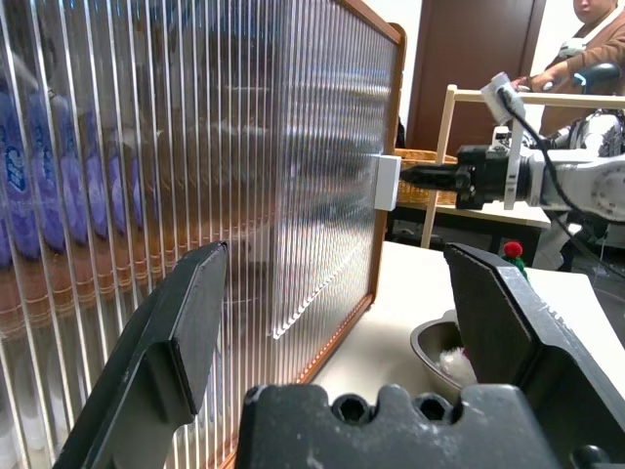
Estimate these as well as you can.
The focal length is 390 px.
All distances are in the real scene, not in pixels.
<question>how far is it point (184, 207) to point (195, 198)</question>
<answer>Approximately 8 millimeters.</answer>
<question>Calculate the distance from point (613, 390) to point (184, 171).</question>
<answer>My estimate is 153 millimeters.</answer>
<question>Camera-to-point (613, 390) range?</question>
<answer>61 millimeters.</answer>
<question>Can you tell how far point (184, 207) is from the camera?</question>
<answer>Estimated at 166 millimeters.</answer>
